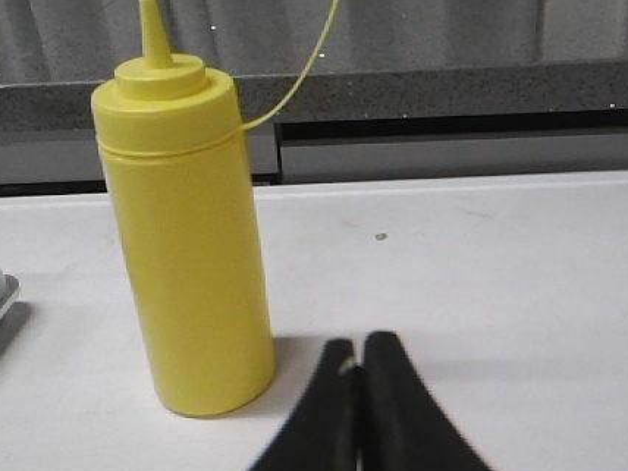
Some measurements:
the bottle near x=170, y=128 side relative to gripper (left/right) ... left
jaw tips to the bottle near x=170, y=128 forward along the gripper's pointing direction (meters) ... 0.19
